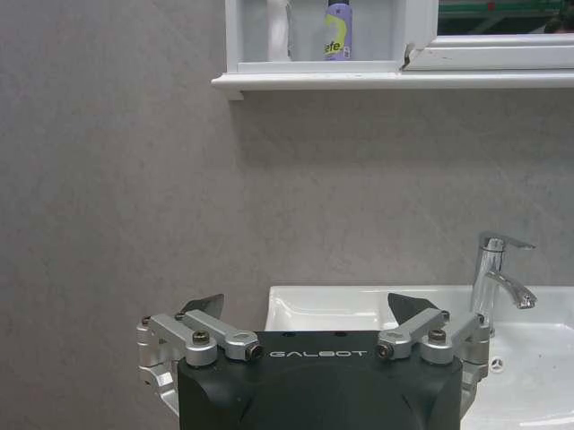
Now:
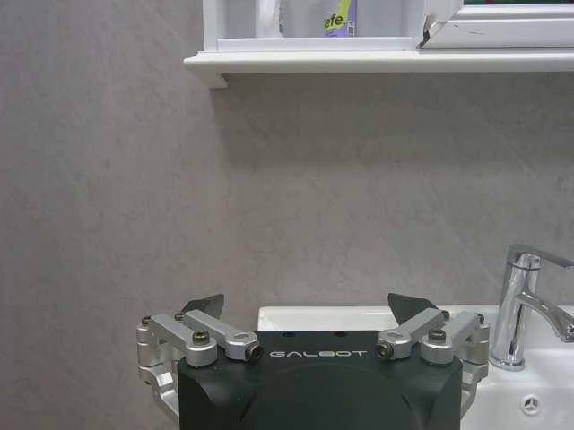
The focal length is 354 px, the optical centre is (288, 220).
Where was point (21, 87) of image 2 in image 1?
[70, 100]
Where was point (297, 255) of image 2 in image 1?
[302, 242]
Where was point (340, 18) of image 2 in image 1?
[337, 45]
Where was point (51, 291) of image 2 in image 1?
[92, 273]
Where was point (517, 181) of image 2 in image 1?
[490, 178]
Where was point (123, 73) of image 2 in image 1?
[156, 88]
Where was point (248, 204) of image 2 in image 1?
[261, 198]
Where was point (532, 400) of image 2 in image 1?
[498, 361]
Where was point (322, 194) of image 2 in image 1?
[323, 190]
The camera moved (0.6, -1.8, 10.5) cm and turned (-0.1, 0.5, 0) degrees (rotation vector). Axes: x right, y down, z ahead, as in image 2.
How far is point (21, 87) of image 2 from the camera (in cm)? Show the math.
Same point in image 1: (70, 100)
Lens distortion: small
Corrected for the turn = (70, 100) rotated by (0.1, -0.5, 0) degrees = (66, 99)
Shift in x = 66 - 21 = 45 px
Pixels from centre = 66 - 288 = -222 px
Depth = (focal length · move right - pixels from centre · move ahead) / shift = (354 · 0.6 - (-222) · 10.5) / 45 = (212.4 - (-2331)) / 45 = 2543.4 / 45 = 56.5 cm
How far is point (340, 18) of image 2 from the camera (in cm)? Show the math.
Same point in image 1: (337, 45)
Lens distortion: small
Corrected for the turn = (337, 45) rotated by (0.1, -0.5, 0) degrees = (334, 44)
Shift in y = 44 - 18 = 26 px
Pixels from centre = 44 - 220 = -176 px
Depth = (focal length · move down - pixels from centre · move ahead) / shift = (354 · (-1.8) - (-176) · 10.5) / 26 = (-637.2 - (-1848)) / 26 = 1210.8 / 26 = 46.6 cm
